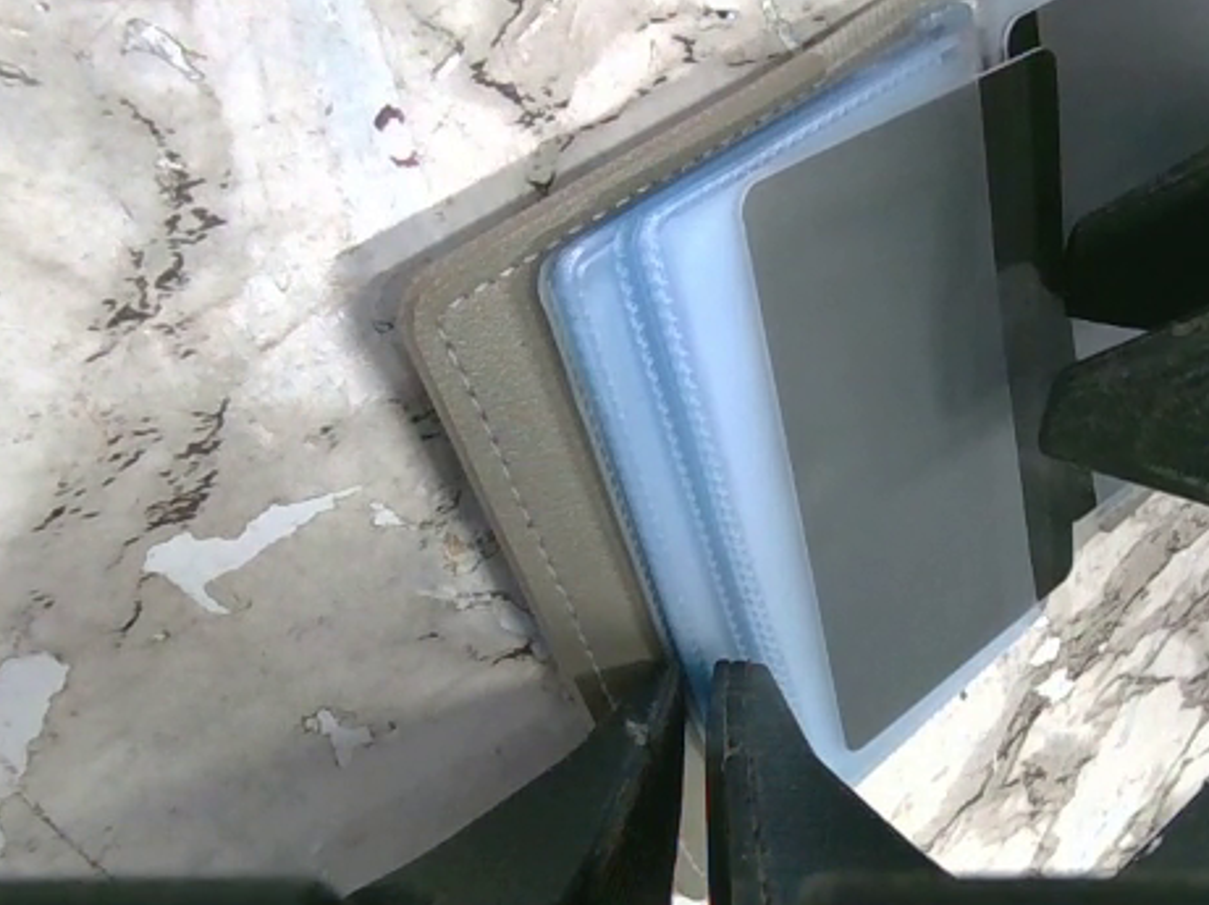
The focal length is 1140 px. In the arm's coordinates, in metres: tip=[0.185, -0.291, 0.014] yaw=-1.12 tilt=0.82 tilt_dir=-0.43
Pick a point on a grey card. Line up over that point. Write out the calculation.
Grey card: pixel (869, 221)
Spot straight below the gripper: (667, 667)
Offset right in the picture: about 0.023 m
Offset up in the picture: about 0.058 m
Picture right, in the arm's axes = (cos(yaw), sin(yaw)) = (cos(-1.12), sin(-1.12)) = (0.436, -0.900)
Picture up, in the arm's axes = (-sin(yaw), cos(yaw)) = (0.900, 0.436)
Move = offset right * picture right + offset up * picture up = 0.023 * (0.436, -0.900) + 0.058 * (0.900, 0.436) = (0.062, 0.005) m
Goal = tip + move = (0.185, -0.291) + (0.062, 0.005) = (0.247, -0.286) m
Distance to move = sqrt(0.062^2 + 0.005^2) = 0.062 m
Lined up before moving (within 0.02 m)? 0.062 >= 0.02, so no
